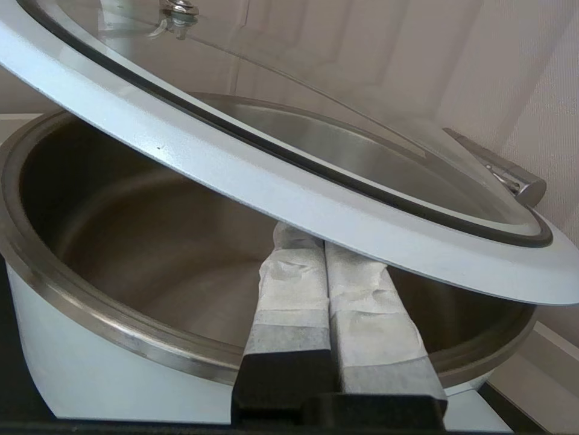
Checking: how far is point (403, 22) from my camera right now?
Approximately 41.4cm

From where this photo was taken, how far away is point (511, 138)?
Approximately 34.5cm

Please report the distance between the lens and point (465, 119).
Approximately 37.5cm

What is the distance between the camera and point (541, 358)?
Approximately 32.8cm

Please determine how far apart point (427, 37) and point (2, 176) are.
Approximately 38.6cm

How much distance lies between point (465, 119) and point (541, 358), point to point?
Approximately 22.5cm

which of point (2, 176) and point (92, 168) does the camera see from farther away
Point (92, 168)

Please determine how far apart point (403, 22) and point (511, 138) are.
Approximately 17.3cm

